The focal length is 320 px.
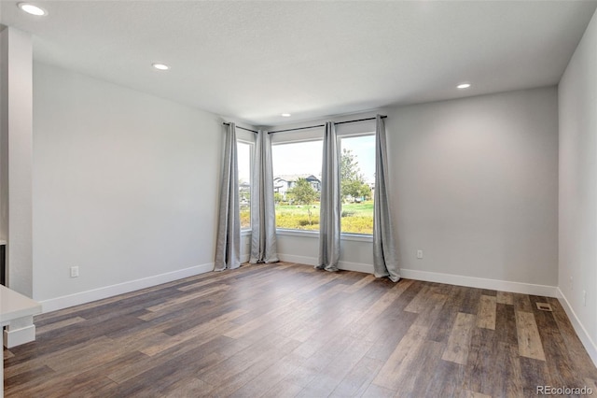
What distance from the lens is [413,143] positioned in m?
4.80

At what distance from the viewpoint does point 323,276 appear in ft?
16.4

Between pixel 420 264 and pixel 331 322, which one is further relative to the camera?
pixel 420 264

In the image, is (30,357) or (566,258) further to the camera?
(566,258)

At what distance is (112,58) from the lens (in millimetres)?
3199

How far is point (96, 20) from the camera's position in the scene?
8.25ft

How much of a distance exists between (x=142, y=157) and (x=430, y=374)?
4029 millimetres

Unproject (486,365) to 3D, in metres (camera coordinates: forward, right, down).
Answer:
(2.37, 1.39, 1.23)

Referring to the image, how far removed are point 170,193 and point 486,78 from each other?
4323 mm

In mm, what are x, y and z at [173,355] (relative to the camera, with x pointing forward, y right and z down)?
(2527, -980, 1230)

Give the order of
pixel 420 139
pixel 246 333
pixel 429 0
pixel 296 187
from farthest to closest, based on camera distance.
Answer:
1. pixel 296 187
2. pixel 420 139
3. pixel 246 333
4. pixel 429 0

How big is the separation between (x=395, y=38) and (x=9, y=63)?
3236mm

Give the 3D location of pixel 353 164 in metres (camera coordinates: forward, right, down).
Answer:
(5.42, 0.92, -0.57)

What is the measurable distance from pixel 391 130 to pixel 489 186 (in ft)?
5.19

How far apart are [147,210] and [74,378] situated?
2.46 m

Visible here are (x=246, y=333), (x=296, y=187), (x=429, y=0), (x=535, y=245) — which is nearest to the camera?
(x=429, y=0)

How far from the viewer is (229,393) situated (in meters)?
2.04

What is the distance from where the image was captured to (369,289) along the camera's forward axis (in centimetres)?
430

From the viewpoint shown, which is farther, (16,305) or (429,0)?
(429,0)

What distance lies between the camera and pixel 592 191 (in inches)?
97.3

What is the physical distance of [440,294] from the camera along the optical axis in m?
4.05

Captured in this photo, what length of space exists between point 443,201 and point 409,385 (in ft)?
10.0

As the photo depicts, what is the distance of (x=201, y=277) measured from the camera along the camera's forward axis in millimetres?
4848
